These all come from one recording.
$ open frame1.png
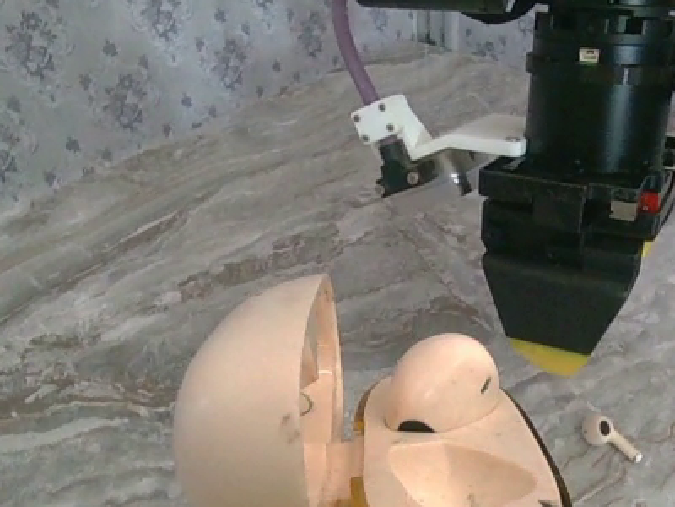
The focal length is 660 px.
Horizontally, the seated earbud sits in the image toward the right.
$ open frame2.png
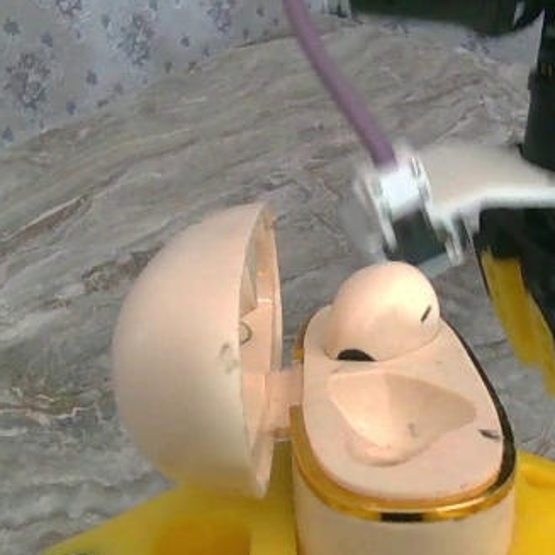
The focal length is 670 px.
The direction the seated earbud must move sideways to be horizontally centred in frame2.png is left.
